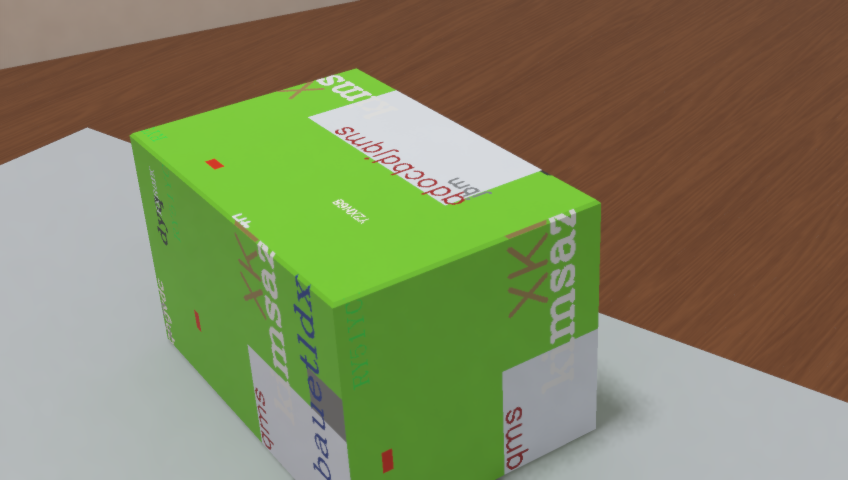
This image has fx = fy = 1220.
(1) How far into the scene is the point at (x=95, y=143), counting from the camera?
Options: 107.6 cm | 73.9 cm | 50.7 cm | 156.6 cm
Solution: 50.7 cm
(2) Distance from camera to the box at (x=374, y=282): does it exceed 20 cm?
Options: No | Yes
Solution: Yes
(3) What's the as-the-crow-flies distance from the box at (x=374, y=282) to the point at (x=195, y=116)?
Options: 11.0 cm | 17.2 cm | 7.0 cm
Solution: 11.0 cm
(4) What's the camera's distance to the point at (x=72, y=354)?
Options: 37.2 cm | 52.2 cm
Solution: 37.2 cm
